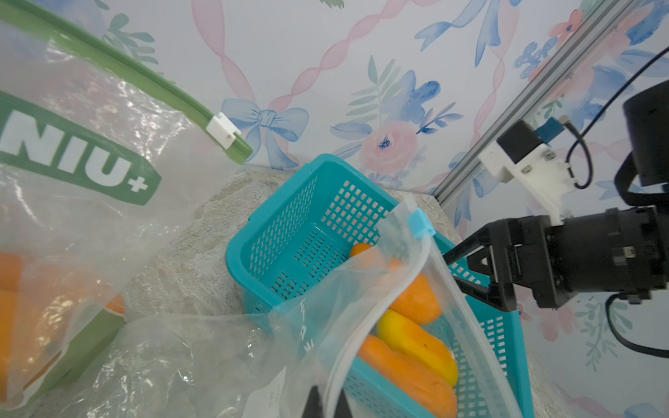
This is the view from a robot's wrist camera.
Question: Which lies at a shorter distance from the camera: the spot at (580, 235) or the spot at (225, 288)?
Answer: In the depth comparison of the spot at (580, 235) and the spot at (225, 288), the closer one is the spot at (580, 235).

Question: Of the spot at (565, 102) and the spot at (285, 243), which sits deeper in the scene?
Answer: Checking the spot at (565, 102) against the spot at (285, 243), the farther from the camera turns out to be the spot at (565, 102).

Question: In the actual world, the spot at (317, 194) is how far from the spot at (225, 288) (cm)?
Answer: Measured point to point, the spot at (317, 194) and the spot at (225, 288) are 18.7cm apart.

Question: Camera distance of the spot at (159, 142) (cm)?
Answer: Measured from the camera, the spot at (159, 142) is 15.0cm away.

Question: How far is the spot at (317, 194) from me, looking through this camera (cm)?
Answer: From the viewpoint of this photo, the spot at (317, 194) is 46.6cm away.

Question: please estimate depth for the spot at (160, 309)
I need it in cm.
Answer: The distance from the camera to the spot at (160, 309) is 30.9cm.

